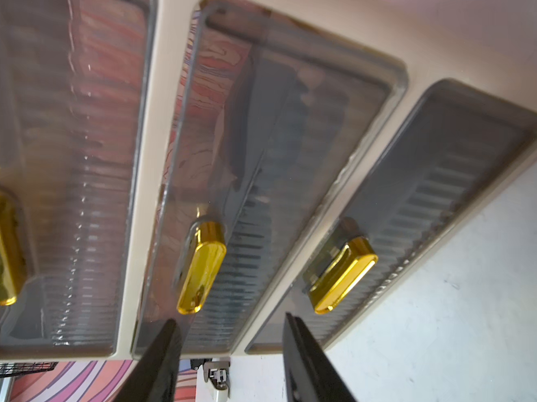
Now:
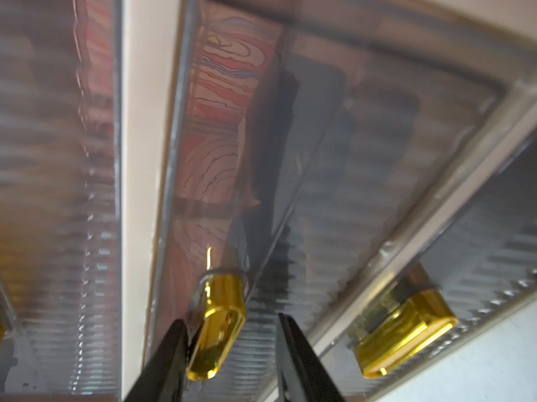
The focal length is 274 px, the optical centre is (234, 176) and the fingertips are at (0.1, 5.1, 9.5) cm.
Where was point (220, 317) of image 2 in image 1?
[206, 253]
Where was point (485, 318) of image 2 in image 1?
[406, 265]
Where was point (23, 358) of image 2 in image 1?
[35, 304]
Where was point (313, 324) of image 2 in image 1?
[277, 268]
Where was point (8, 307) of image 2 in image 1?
[33, 252]
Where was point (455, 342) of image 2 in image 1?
[388, 287]
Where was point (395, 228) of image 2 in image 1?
[330, 185]
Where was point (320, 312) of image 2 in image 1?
[282, 257]
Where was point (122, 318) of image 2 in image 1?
[127, 261]
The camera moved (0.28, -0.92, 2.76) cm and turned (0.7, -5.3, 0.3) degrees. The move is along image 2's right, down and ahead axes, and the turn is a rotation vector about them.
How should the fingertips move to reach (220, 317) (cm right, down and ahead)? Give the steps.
Same point in image 1: (206, 253)
Lens distortion: small
With the camera's turn undone = (206, 253) rotated by (-0.7, 5.3, -0.3) degrees = (232, 256)
Disparity in y = 256 - 317 = -61 px
Pixels from centre = 256 - 176 = 80 px
Depth = (focal length * move down - pixels from centre * move ahead) / disparity = (274 * (-0.92) - 80 * 2.76) / (-61) = (-252.08 - 220.8) / (-61) = -472.88 / (-61) = 7.8 cm
Right of the camera ~ -0.4 cm
Down from the camera ~ 3.7 cm
From the fingertips = (right, down, depth) - fingertips = (-0.4, 3.7, 7.8) - (0.1, 5.1, 9.5) = (-0.5, -1.4, -1.7) cm
Would closing now pinch that exact spot? no
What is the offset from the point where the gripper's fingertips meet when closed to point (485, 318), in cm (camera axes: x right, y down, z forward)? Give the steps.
Same point in image 1: (406, 265)
Lens distortion: small
With the camera's turn undone = (406, 265) rotated by (-0.7, 5.3, -0.3) degrees = (445, 274)
Disparity in y = 274 - 318 = -44 px
Pixels from centre = 274 - 176 = 98 px
Depth = (focal length * move down - pixels from centre * move ahead) / disparity = (274 * (-0.92) - 98 * 2.76) / (-44) = (-252.08 - 270.48) / (-44) = -522.56 / (-44) = 11.9 cm
Right of the camera ~ 11.0 cm
Down from the camera ~ 5.8 cm
From the fingertips = (right, down, depth) - fingertips = (11.0, 5.8, 11.9) - (0.1, 5.1, 9.5) = (10.9, 0.7, 2.4) cm
Would closing now pinch that exact spot? no
